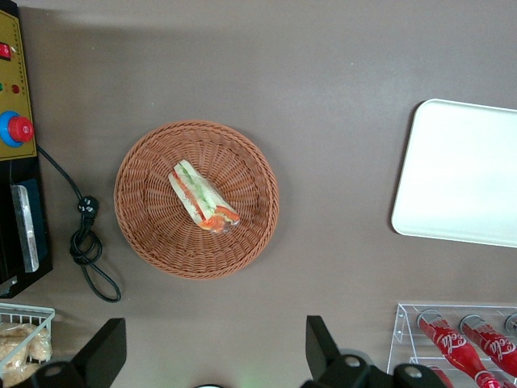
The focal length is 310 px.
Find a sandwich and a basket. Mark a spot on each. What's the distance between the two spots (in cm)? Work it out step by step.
Sandwich: at (202, 196), depth: about 50.3 cm
Basket: at (145, 235), depth: about 58.7 cm
Difference across the image: about 14.2 cm
Depth difference = 58.7 - 50.3 = 8.4 cm
Total distance = sqrt(difference across the image^2 + depth difference^2) = sqrt(14.2^2 + 8.4^2) = 16.5 cm
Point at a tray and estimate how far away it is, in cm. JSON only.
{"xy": [460, 173], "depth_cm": 60.6}
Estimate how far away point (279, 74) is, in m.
0.565
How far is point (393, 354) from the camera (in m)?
0.696
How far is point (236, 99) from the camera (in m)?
0.572
